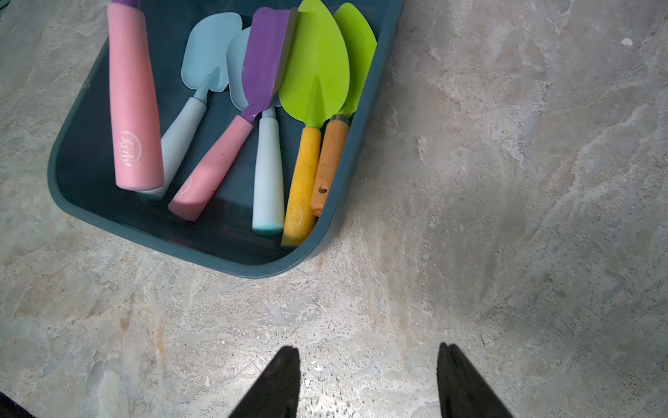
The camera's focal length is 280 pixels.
The camera is separated from the pink handle located at x=133, y=99 by 19.8 cm.
The camera is separated from the dark teal storage box located at x=234, y=263 by 17.7 cm.
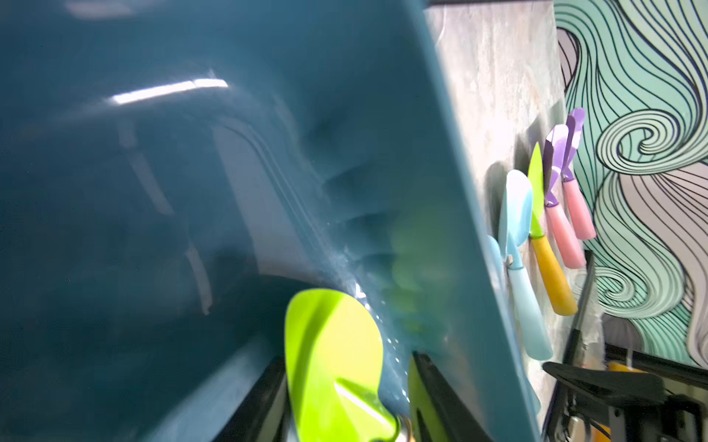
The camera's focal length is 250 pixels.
The camera is separated from the green blade located at x=333, y=344 by 11.0 cm.
The camera is separated from point x=301, y=317 by 10.0 cm.
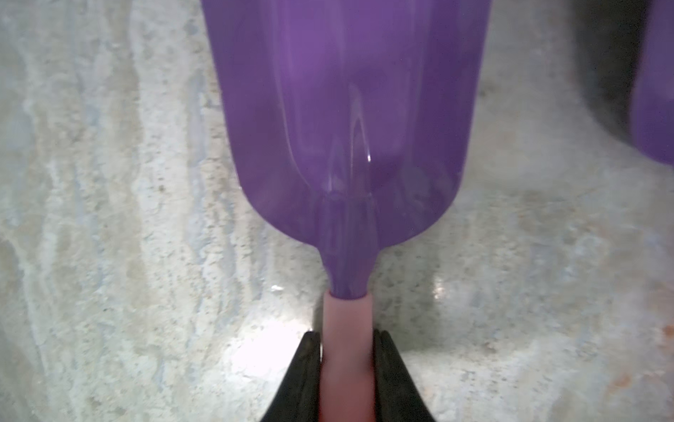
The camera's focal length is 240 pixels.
The camera is separated from point x=389, y=295 by 9.3 cm.
The camera is separated from point x=586, y=118 by 7.4 cm.
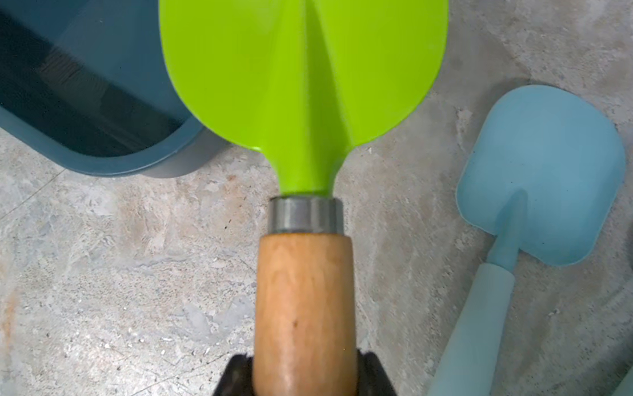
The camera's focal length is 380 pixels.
The camera is separated from point x=0, y=156 by 23.3 cm.
The camera is separated from point x=407, y=147 by 22.5 cm.
